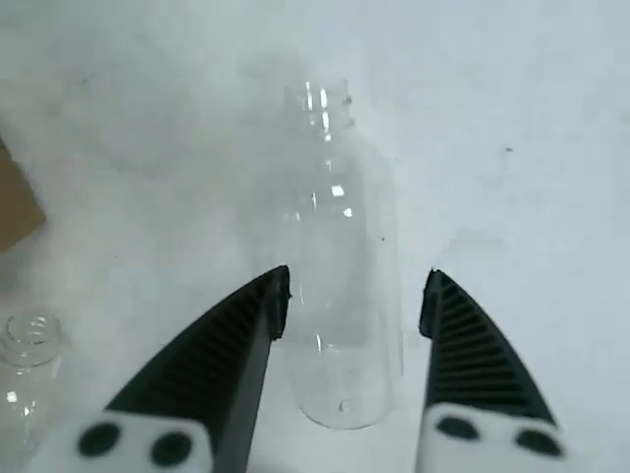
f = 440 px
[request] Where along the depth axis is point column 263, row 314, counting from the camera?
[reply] Approximately 11.7 centimeters.
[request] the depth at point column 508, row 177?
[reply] Approximately 15.3 centimeters.
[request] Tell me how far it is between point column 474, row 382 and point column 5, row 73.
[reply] Approximately 16.5 centimeters.
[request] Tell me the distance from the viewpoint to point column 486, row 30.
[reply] Approximately 13.3 centimeters.
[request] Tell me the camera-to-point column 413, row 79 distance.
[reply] Approximately 14.0 centimeters.
